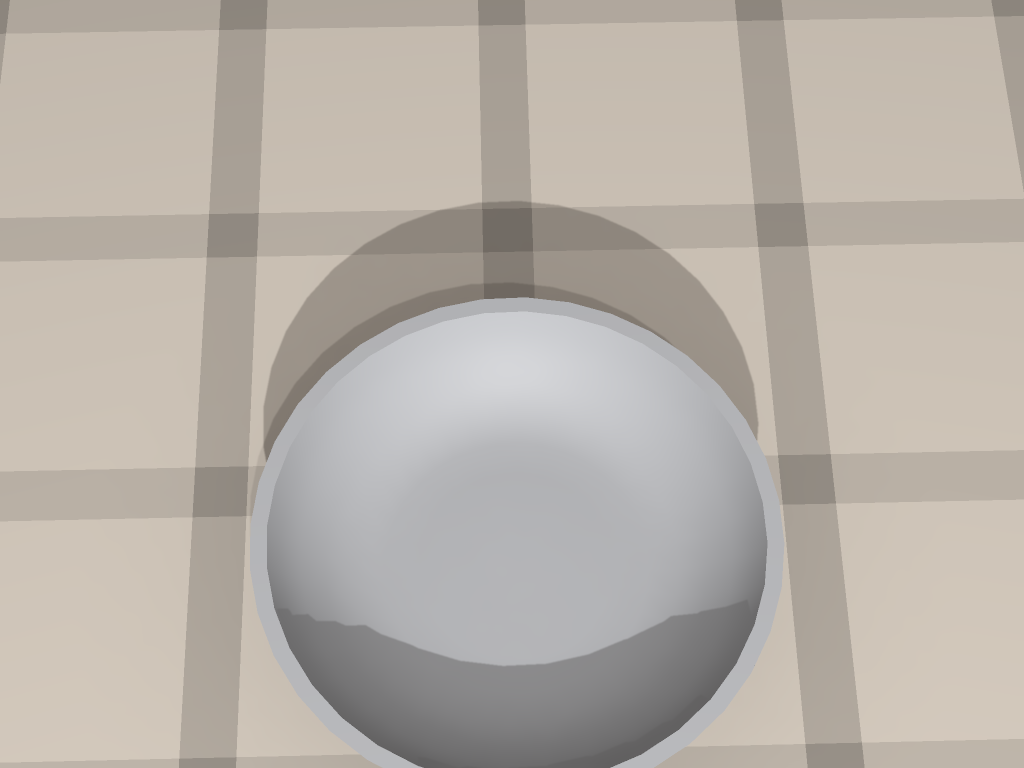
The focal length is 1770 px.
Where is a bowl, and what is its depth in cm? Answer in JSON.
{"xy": [516, 543], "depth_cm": 33.2}
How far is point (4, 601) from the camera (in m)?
0.331
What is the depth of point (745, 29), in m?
0.387
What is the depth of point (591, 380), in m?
0.339
